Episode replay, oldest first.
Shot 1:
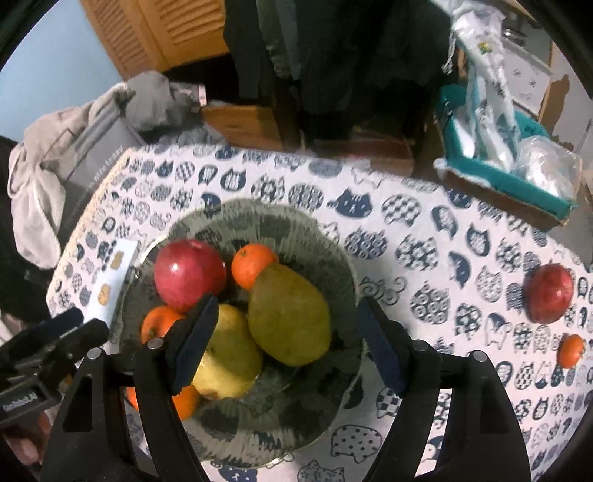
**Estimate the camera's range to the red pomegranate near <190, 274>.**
About 17.8 cm.

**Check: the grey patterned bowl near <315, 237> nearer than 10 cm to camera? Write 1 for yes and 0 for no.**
0

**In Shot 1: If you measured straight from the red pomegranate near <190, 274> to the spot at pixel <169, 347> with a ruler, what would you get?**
11.4 cm or so.

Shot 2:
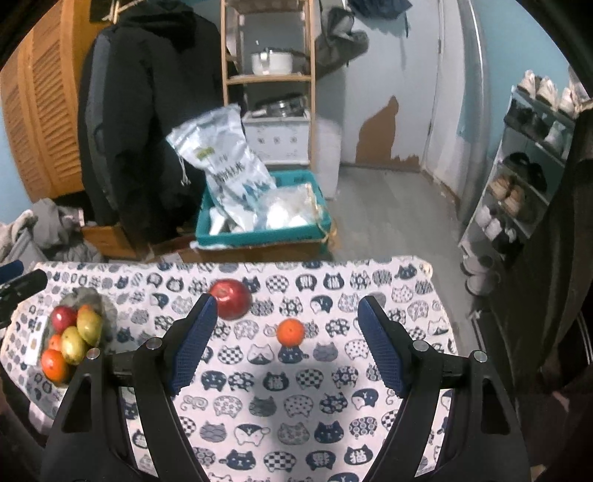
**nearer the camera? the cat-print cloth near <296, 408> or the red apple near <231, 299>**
The cat-print cloth is closer.

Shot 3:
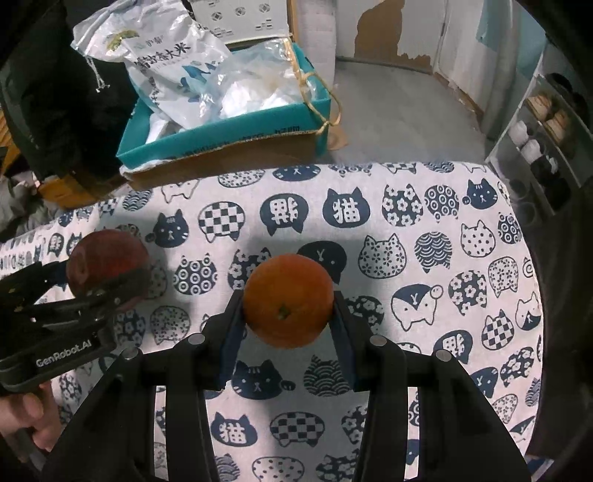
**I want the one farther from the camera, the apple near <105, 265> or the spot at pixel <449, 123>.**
The spot at pixel <449, 123> is deeper.

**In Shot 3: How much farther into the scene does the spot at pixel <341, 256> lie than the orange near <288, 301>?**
About 8.3 cm.

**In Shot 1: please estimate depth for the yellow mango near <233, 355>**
Looks like 14.4 cm.

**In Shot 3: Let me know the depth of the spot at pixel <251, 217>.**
The camera is 18.3 cm from the spot at pixel <251, 217>.

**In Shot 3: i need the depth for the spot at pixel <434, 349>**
That's 13.8 cm.

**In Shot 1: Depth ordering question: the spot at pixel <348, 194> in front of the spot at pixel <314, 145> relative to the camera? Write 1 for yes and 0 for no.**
1

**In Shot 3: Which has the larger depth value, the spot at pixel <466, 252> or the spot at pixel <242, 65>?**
The spot at pixel <242, 65> is farther.

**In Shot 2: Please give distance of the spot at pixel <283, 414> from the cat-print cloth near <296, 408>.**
It comes to 2.1 cm.

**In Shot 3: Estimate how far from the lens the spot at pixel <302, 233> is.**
17.8 cm, roughly.

